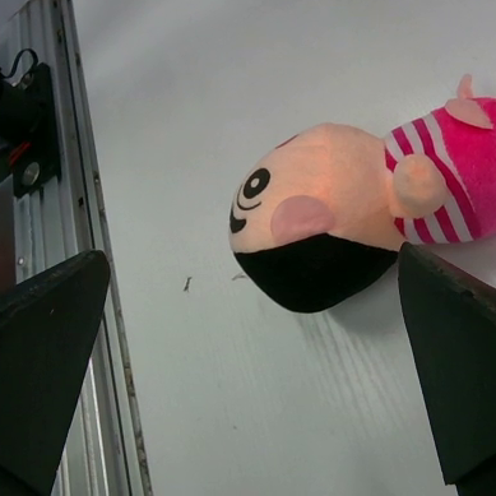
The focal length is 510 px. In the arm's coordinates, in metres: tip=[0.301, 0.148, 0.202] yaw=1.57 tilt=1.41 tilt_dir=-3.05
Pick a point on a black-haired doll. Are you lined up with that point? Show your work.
Black-haired doll: at (369, 196)
Going straight down, the gripper lands at: (417, 361)
Error right in the picture ≈ 0.009 m (measured parallel to the ground, though from here the point appears left of the landing spot)
Error up in the picture ≈ 0.066 m
Picture right, in the arm's axes = (cos(yaw), sin(yaw)) = (cos(1.57), sin(1.57)) = (0.001, 1.000)
Picture up, in the arm's axes = (-sin(yaw), cos(yaw)) = (-1.000, 0.001)
Move = error right × picture right + error up × picture up = 0.009 × (0.001, 1.000) + 0.066 × (-1.000, 0.001) = (-0.066, 0.009) m
New position = tip + move = (0.301, 0.148) + (-0.066, 0.009) = (0.235, 0.157) m
Distance to move = √((-0.066)² + 0.009²) = 0.067 m
Lined up (within 0.02 m)? 0.067 ≥ 0.02, so no
